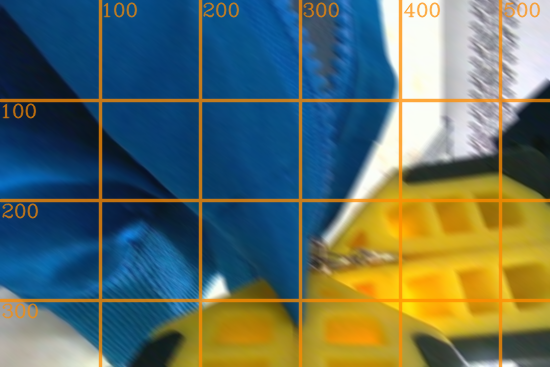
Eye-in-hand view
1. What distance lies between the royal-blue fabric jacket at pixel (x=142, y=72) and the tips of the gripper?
~6.4 cm
